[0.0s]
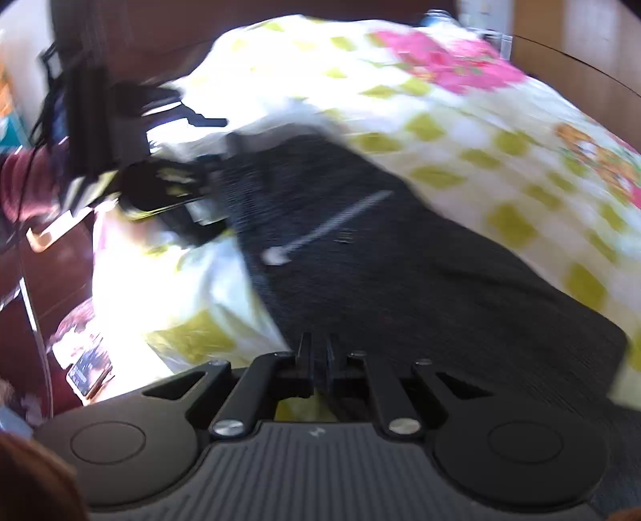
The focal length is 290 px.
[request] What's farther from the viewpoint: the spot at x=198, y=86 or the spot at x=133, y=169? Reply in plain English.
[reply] Given the spot at x=198, y=86 and the spot at x=133, y=169, the farther one from the lens is the spot at x=198, y=86.
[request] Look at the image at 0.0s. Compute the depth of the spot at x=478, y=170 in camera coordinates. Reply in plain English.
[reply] The spot at x=478, y=170 appears at a camera distance of 330 millimeters.
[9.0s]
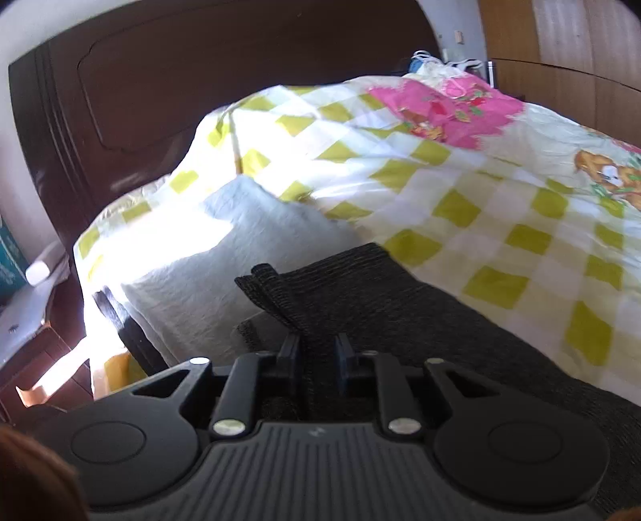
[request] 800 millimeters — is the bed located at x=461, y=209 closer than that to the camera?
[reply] yes
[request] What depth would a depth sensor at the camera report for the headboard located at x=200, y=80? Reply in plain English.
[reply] The depth of the headboard located at x=200, y=80 is 588 millimeters.
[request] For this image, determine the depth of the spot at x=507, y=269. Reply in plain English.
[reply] Seen from the camera, the spot at x=507, y=269 lies at a depth of 265 millimeters.
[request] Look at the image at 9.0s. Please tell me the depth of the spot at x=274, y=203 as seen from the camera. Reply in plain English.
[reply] Seen from the camera, the spot at x=274, y=203 lies at a depth of 318 millimeters.
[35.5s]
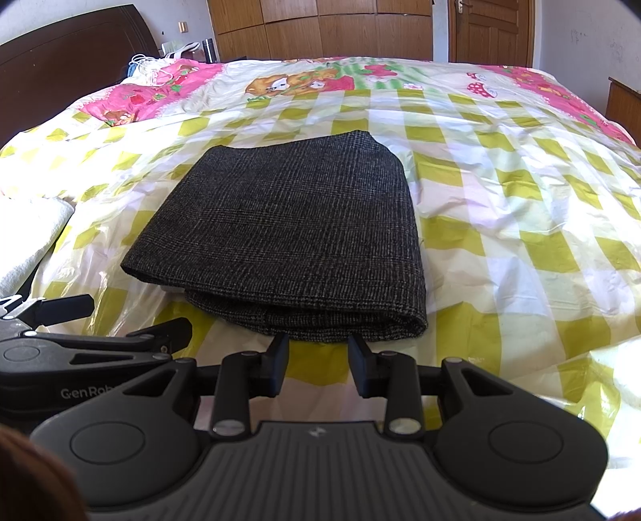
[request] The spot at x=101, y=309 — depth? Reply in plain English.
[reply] Along the camera's viewing axis, the spot at x=101, y=309 is 238 millimeters out.
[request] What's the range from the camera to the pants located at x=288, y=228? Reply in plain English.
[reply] The photo places the pants located at x=288, y=228 at a depth of 234 millimeters.
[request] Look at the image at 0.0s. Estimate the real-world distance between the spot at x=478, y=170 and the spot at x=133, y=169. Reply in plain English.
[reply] The actual distance between the spot at x=478, y=170 and the spot at x=133, y=169 is close to 380 millimeters.
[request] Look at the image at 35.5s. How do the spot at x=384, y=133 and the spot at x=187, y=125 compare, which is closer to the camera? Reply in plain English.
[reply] Between the spot at x=384, y=133 and the spot at x=187, y=125, the lens is nearest to the spot at x=384, y=133.
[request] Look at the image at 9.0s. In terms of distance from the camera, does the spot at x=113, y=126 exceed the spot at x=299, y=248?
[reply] yes
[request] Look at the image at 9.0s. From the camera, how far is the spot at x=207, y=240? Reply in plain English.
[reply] The range from the camera to the spot at x=207, y=240 is 291 millimeters.
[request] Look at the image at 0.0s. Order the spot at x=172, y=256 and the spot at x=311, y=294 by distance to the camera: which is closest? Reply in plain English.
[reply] In the comparison between the spot at x=172, y=256 and the spot at x=311, y=294, the closer to the camera is the spot at x=311, y=294.
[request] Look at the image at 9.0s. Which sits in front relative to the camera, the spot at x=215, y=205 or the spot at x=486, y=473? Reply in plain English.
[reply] Comparing the spot at x=215, y=205 and the spot at x=486, y=473, the smaller distance from the camera belongs to the spot at x=486, y=473.
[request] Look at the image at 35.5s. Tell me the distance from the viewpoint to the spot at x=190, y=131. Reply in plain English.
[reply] The depth of the spot at x=190, y=131 is 528 millimeters.
